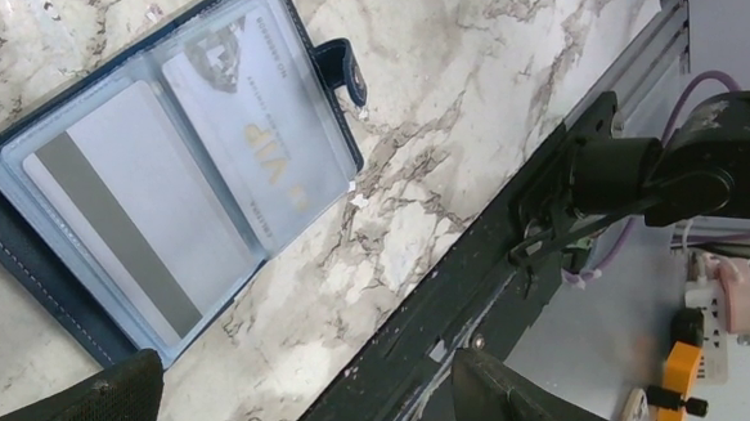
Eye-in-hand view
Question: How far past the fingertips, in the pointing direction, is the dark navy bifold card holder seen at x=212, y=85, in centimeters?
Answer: approximately 11.7 centimeters

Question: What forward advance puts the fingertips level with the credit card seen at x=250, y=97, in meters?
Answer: approximately 0.123 meters

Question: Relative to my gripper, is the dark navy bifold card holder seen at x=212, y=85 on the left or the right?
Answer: left

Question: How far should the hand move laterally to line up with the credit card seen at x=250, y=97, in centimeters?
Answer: left: 2.5 centimeters

